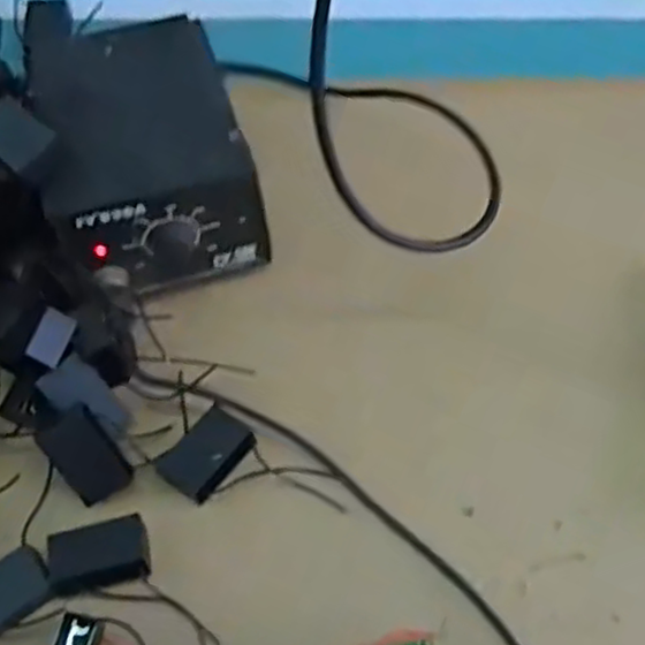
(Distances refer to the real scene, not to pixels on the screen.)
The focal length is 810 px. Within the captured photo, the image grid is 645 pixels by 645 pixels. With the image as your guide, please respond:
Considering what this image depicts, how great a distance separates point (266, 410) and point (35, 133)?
0.616ft

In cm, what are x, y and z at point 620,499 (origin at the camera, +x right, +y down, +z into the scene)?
(16.4, 9.8, 44.0)

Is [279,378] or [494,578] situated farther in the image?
[279,378]

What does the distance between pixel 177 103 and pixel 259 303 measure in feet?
0.399

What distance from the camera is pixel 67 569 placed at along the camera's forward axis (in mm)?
402

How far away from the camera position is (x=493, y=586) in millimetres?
414

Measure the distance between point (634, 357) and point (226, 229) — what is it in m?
0.251

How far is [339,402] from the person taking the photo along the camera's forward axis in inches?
18.15

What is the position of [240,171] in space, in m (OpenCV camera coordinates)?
(-0.044, -0.080, 0.442)

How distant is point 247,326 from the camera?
18.90 inches

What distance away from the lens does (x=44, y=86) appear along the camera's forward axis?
1.556 ft

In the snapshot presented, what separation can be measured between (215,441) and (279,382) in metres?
0.050

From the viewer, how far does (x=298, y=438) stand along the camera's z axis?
1.467 feet

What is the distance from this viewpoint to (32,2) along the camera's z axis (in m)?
0.598

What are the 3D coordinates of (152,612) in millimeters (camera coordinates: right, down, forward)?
(-87, 150, 409)

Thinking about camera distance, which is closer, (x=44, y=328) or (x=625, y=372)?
(x=44, y=328)

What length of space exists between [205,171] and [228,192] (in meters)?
0.017

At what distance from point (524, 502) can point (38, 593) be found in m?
0.259

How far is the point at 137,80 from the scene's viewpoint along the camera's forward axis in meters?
0.476

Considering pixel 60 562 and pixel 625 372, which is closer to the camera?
pixel 60 562

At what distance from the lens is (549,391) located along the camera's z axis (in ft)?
1.542
